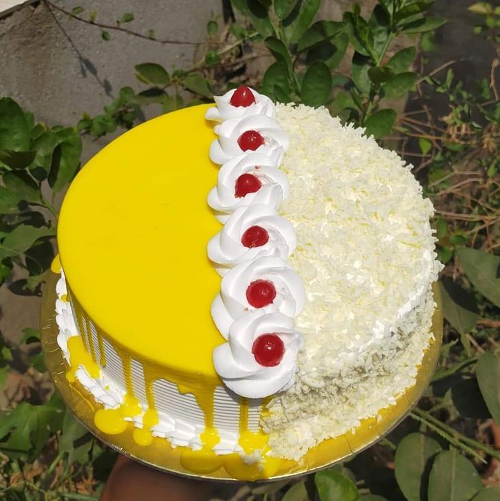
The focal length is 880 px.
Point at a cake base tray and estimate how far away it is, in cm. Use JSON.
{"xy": [230, 467], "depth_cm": 51.3}
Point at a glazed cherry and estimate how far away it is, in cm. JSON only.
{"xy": [268, 350], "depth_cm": 47.0}
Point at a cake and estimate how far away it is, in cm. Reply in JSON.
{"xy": [243, 280], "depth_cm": 49.2}
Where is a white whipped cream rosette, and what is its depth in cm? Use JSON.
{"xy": [250, 275], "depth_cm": 49.2}
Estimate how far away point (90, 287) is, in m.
0.511
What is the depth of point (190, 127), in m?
0.614
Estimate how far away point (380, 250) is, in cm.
52.7
